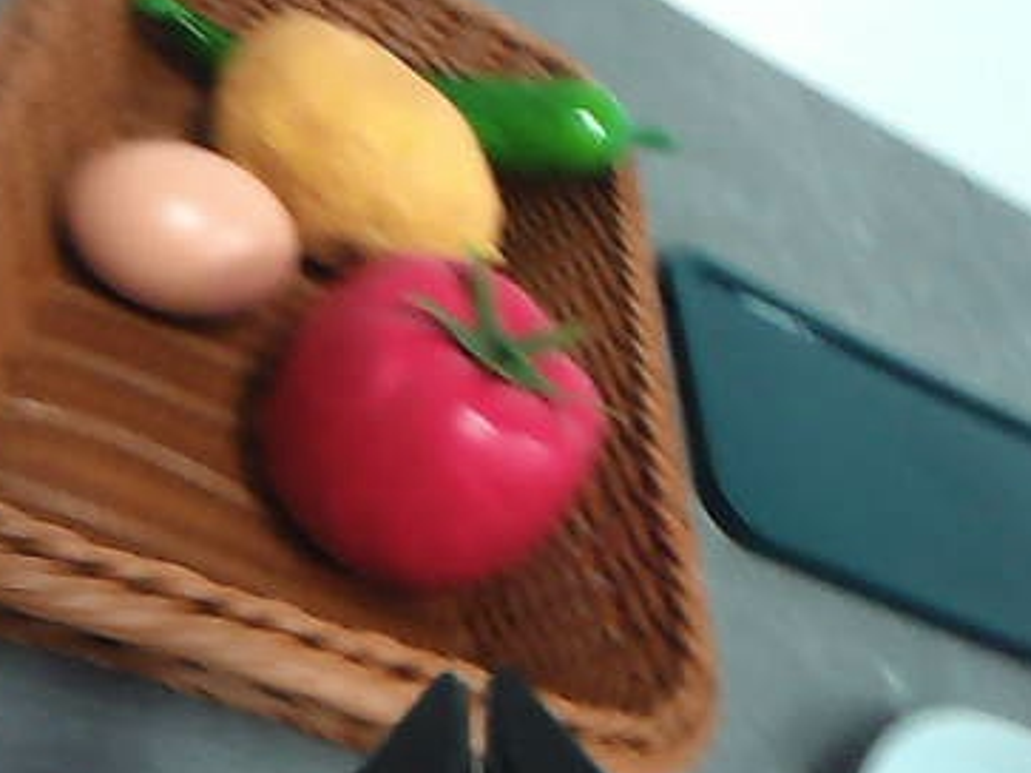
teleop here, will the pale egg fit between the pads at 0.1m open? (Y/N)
Y
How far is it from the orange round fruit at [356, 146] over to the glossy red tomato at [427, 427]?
approximately 0.111m
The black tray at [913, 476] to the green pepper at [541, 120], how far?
approximately 0.239m
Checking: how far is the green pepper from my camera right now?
approximately 0.416m
